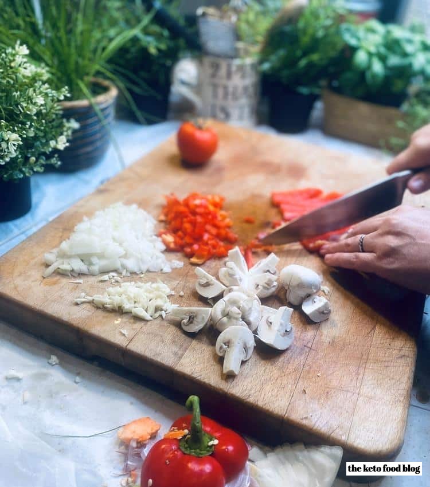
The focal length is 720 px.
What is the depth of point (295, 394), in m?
0.656
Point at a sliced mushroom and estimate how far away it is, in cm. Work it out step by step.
Pixel: (234, 348)
Edge pixels: (227, 374), (241, 326)
Size in the image = √((241 - 227)² + (374 - 326)²) = 50 px
Physical size ≈ 4.7 cm
Depth = focal length · physical size / size in the image = 720 · 4.7 / 50 = 67.7 cm
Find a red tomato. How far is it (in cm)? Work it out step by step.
Pixel: (196, 143)
Edge pixels: (181, 125), (209, 158)
Size in the image = √((209 - 181)² + (158 - 125)²) = 43 px
Physical size ≈ 5.8 cm
Depth = focal length · physical size / size in the image = 720 · 5.8 / 43 = 97.1 cm
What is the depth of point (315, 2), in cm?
106.2
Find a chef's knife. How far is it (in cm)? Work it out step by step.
Pixel: (345, 209)
Edge pixels: (264, 243), (416, 172)
Size in the image = √((416 - 264)² + (243 - 172)²) = 168 px
Physical size ≈ 19.1 cm
Depth = focal length · physical size / size in the image = 720 · 19.1 / 168 = 81.9 cm
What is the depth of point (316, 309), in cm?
71.6
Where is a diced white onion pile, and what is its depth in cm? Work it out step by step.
Pixel: (112, 245)
Edge pixels: (45, 254), (159, 238)
Size in the image = √((159 - 45)² + (254 - 238)²) = 115 px
Physical size ≈ 12.2 cm
Depth = focal length · physical size / size in the image = 720 · 12.2 / 115 = 76.4 cm
